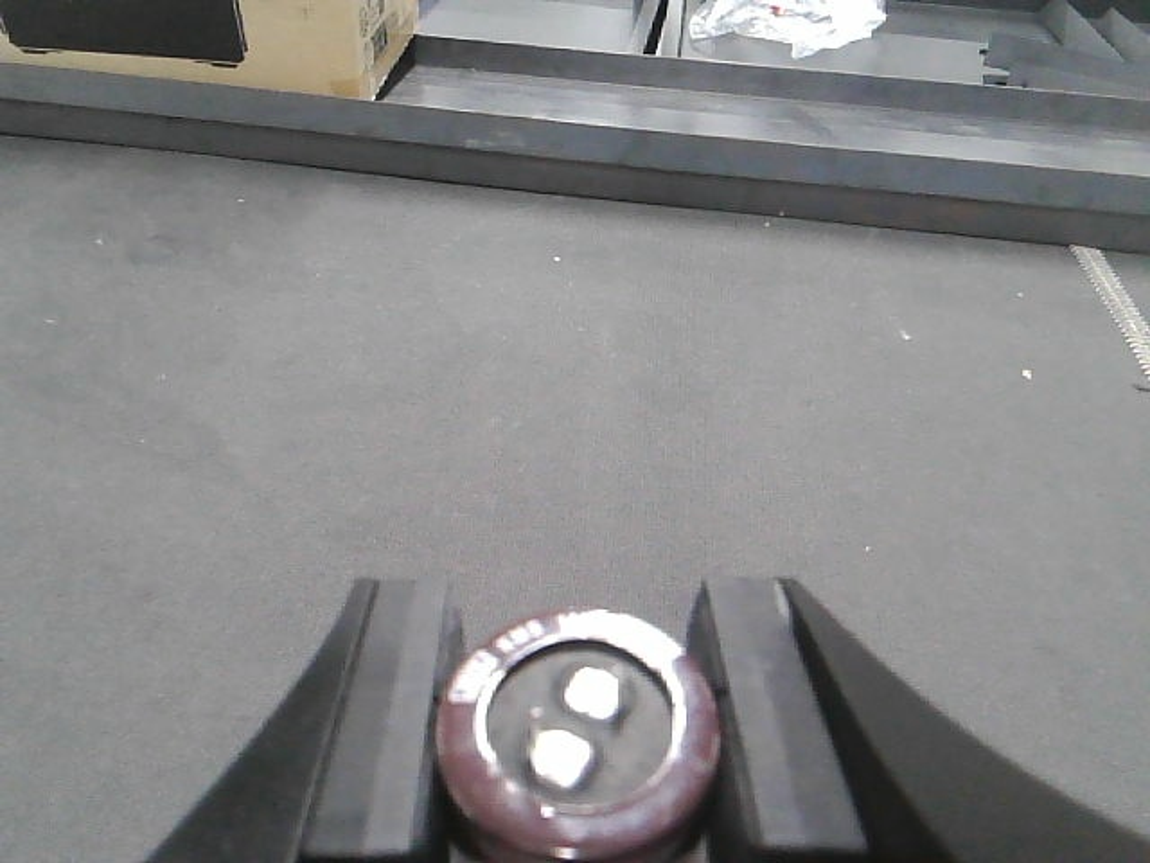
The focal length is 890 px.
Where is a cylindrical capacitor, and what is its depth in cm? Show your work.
Pixel: (577, 727)
Opposite edges: (437, 736), (717, 736)
Span in the image = 717 - 437 = 280 px
True span ~ 2.7 cm
Depth = focal length * true span / span in the image = 890 * 2.7 / 280 = 8.6 cm
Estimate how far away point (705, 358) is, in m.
0.717
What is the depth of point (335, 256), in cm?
77.9
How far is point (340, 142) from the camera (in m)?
0.901
